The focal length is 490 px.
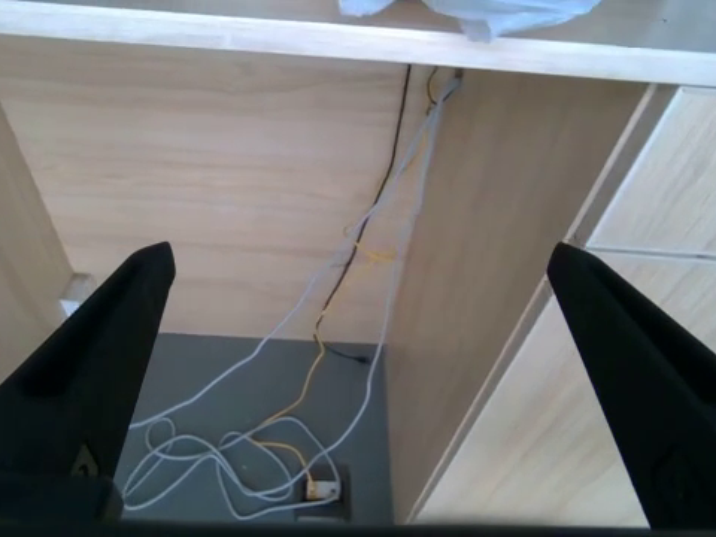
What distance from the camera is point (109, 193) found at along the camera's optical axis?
94.3 centimetres

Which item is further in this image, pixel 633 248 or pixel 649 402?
pixel 633 248

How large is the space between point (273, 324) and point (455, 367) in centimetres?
65.0

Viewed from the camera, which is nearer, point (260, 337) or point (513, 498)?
point (513, 498)

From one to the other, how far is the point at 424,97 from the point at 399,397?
1.953 feet

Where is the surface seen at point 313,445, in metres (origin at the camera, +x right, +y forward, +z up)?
(-0.096, 1.093, -0.395)

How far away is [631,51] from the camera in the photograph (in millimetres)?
277

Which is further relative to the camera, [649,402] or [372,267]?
[372,267]

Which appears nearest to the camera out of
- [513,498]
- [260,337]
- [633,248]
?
[633,248]

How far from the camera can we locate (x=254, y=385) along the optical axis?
117.2 centimetres

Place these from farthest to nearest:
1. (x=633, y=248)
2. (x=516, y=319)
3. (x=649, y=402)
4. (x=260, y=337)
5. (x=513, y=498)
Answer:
(x=260, y=337)
(x=513, y=498)
(x=516, y=319)
(x=633, y=248)
(x=649, y=402)

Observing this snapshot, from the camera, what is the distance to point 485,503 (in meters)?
0.779

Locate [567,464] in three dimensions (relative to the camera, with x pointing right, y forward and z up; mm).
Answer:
(280, 673, -263)

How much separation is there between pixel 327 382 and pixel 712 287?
2.924 feet

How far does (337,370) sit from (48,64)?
2.798ft

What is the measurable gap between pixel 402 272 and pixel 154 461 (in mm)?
679

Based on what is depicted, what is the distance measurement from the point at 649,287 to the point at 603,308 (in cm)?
36.2

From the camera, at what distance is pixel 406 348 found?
0.986m

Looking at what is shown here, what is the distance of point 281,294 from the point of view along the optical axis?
115.3 cm

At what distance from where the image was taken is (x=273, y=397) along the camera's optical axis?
115.9 centimetres

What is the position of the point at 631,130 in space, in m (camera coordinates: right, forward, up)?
(0.178, 0.333, 0.089)

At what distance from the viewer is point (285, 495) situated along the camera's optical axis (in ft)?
3.359

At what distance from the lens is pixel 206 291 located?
114.2 centimetres
